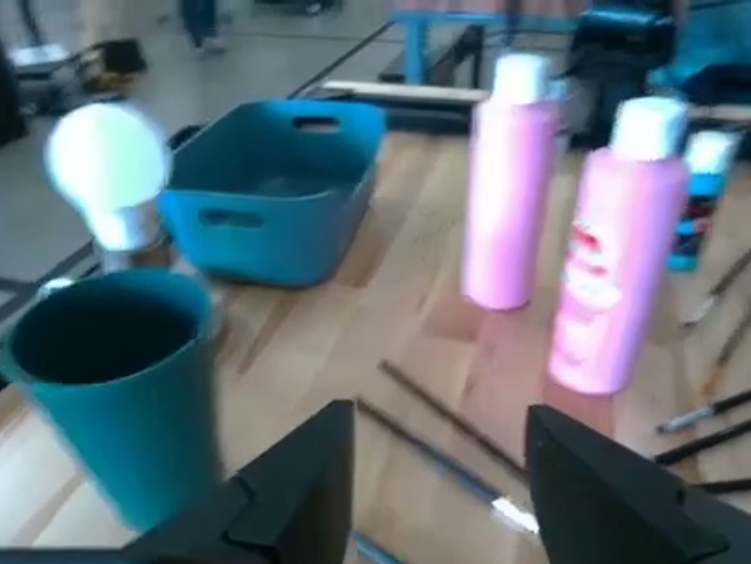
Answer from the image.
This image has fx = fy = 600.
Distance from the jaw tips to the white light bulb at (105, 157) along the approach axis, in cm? About 21.8 cm
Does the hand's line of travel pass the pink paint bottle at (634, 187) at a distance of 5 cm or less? No
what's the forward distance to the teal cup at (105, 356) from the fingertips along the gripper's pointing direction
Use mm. About 164 mm
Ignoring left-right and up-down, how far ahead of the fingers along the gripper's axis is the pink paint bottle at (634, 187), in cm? About 18.4 cm
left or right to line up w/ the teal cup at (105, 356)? Left
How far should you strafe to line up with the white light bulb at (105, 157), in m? 0.156 m to the left
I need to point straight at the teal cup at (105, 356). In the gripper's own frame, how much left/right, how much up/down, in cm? 14.6 cm to the left, 5.0 cm down
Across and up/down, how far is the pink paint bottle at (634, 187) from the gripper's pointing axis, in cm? 10.1 cm to the right, 2.7 cm up
